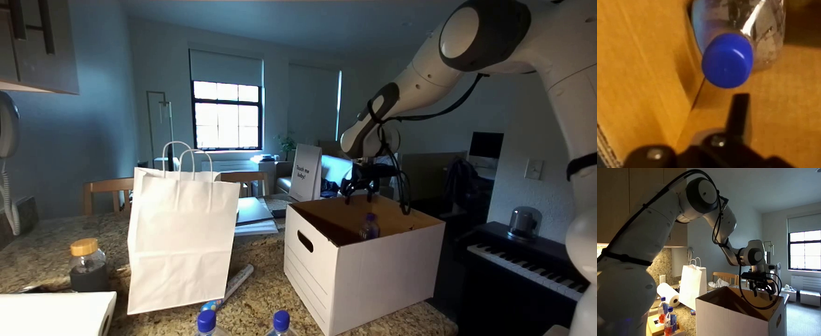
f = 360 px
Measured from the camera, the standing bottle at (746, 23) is 23.0 centimetres away.
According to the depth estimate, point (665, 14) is 22.9 centimetres from the camera.
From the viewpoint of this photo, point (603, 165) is 180.3 centimetres away.
